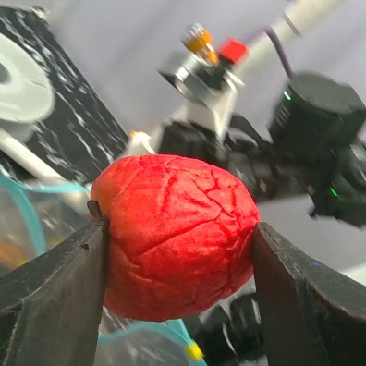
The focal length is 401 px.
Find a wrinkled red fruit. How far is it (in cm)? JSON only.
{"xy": [175, 235], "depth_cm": 12.7}
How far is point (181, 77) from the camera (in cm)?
30.3
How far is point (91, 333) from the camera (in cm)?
11.6
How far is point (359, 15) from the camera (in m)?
0.69
